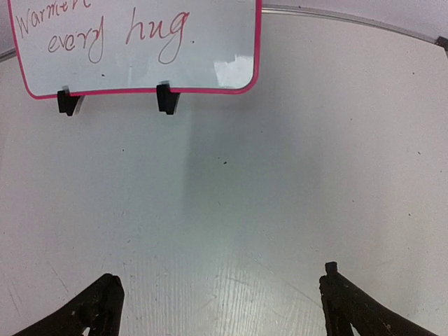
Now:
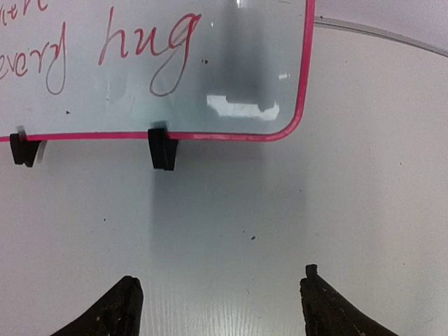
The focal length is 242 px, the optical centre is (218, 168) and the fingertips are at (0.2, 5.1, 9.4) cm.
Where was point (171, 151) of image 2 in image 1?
[172, 101]
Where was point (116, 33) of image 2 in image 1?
[137, 24]
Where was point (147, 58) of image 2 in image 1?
[156, 40]
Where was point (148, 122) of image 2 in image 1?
[157, 81]
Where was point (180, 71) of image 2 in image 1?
[177, 47]
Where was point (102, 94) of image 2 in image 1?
[127, 63]
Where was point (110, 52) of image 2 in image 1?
[133, 35]
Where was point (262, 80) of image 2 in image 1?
[230, 53]
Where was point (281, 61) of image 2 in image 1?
[242, 40]
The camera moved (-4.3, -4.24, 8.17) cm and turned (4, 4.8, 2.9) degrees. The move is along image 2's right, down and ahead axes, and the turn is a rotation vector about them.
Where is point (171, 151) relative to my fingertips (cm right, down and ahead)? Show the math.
In image 1: (172, 101)
Lens distortion: too large to triangulate
Depth: about 18.6 cm
Right of the camera = (x - centre x) * depth / focal length = (171 - 218) * 18.6 / 242 = -3.6 cm
Down from the camera = (y - centre y) * depth / focal length = (151 - 168) * 18.6 / 242 = -1.3 cm
From the fingertips = (right, down, depth) - fingertips = (-3.6, -1.3, 18.6) - (0.2, 5.1, 9.4) = (-3.8, -6.4, 9.2) cm
Would closing now pinch that exact spot? no
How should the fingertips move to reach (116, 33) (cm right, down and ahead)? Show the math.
In image 1: (137, 24)
Lens distortion: too large to triangulate
Depth: about 13.8 cm
Right of the camera: about -7.0 cm
Down from the camera: about -9.2 cm
From the fingertips = (right, down, depth) - fingertips = (-7.0, -9.2, 13.8) - (0.2, 5.1, 9.4) = (-7.2, -14.3, 4.4) cm
Would closing now pinch that exact spot? no
